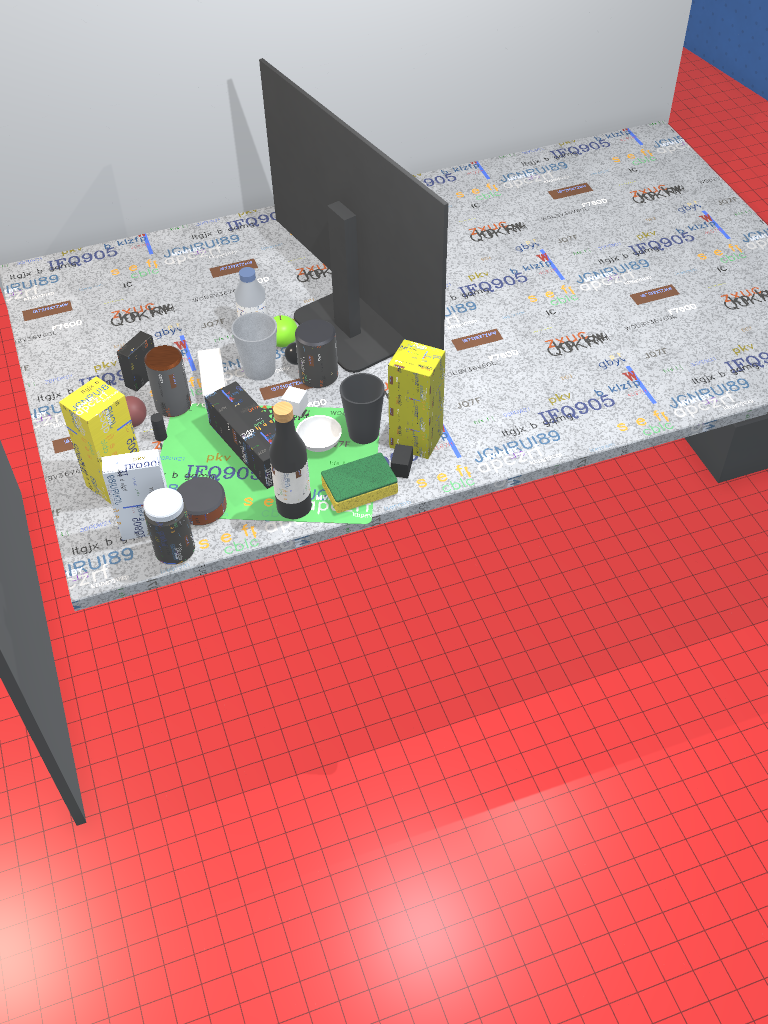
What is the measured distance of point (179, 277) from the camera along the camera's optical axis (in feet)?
7.609

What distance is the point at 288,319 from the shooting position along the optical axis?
214.4 centimetres

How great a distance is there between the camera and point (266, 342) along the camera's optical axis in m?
2.038

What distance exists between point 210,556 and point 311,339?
45.0 centimetres

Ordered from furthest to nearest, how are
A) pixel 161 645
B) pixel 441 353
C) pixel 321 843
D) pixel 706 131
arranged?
1. pixel 706 131
2. pixel 161 645
3. pixel 321 843
4. pixel 441 353

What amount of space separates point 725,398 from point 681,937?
1013 mm

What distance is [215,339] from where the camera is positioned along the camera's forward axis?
2.192 m

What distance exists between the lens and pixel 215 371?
2082 mm

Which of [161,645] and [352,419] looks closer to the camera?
[352,419]

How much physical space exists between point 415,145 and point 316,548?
3.157 feet

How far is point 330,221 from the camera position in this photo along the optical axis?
79.29 inches

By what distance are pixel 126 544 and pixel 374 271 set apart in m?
0.654

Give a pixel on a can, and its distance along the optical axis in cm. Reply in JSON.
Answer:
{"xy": [168, 380], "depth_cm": 198.1}

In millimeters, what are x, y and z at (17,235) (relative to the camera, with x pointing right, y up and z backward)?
(-756, 571, -2319)

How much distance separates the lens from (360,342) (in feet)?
7.102

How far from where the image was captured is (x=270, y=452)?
1.796 meters

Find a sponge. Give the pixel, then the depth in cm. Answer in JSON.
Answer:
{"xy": [359, 482], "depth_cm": 189.6}

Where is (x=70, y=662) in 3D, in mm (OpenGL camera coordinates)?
(-707, -339, -2533)

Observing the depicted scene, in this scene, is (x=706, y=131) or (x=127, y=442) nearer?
(x=127, y=442)
